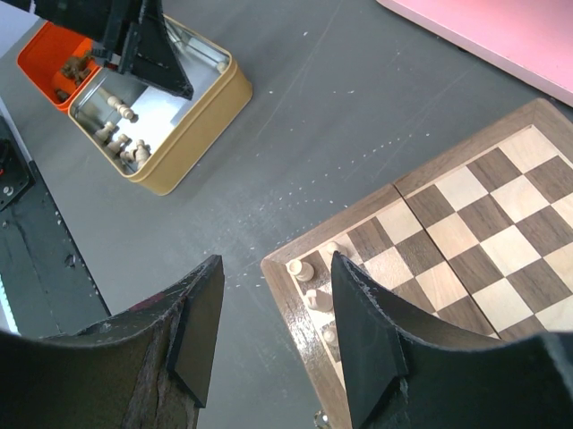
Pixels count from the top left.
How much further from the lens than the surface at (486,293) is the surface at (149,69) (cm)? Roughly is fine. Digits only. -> 10
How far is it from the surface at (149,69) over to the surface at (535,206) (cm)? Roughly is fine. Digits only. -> 38
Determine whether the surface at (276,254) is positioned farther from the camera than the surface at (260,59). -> no
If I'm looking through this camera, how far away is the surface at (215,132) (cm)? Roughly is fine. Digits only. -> 42
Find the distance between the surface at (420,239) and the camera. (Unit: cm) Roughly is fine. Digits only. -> 29
